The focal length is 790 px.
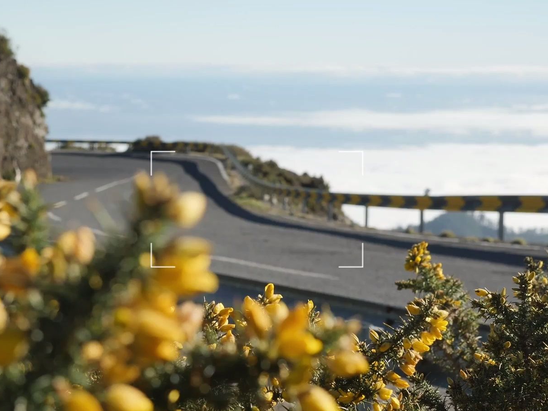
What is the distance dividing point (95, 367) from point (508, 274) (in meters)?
11.0

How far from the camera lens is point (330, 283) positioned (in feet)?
36.1

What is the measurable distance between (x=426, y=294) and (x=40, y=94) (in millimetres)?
38149

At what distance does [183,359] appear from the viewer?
229 centimetres

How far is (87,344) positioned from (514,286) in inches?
360

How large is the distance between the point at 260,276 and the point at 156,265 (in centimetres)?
1043

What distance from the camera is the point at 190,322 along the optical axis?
110 centimetres

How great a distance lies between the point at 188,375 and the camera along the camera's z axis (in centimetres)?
133

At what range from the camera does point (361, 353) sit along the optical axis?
2882mm

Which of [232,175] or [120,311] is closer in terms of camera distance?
[120,311]

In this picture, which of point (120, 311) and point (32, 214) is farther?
point (32, 214)

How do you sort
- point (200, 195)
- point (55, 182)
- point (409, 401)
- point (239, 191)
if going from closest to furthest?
1. point (200, 195)
2. point (409, 401)
3. point (239, 191)
4. point (55, 182)

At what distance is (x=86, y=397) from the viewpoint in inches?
40.7

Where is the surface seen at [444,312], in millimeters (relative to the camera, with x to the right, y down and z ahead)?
(565, 354, 2640)

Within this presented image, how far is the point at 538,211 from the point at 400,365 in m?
12.9

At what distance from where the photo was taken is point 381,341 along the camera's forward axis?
9.23 ft

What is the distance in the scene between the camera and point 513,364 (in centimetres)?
332

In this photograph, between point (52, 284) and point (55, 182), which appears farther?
point (55, 182)

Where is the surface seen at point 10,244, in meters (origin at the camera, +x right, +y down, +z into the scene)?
(-0.43, 0.06, 1.28)

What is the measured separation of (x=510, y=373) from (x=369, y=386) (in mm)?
833

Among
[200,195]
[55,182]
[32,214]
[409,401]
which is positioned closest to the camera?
[200,195]

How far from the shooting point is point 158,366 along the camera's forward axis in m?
1.38

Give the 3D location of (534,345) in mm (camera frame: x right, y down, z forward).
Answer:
(1119, 604, 3429)
